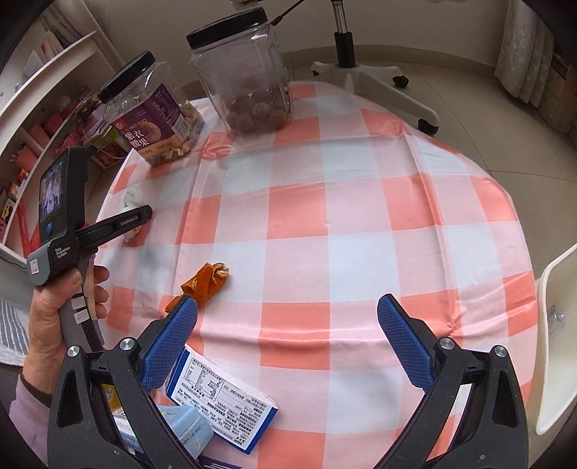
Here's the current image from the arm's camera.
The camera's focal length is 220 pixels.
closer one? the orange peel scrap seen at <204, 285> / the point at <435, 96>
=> The orange peel scrap seen at <204, 285>.
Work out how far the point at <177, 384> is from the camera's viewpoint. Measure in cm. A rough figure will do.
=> 14 cm.
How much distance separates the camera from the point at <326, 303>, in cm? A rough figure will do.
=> 17 cm.
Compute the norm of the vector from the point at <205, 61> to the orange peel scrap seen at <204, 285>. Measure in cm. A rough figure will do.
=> 23 cm.
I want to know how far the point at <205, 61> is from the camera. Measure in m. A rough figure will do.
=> 0.17 m.
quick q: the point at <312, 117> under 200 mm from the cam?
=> No.
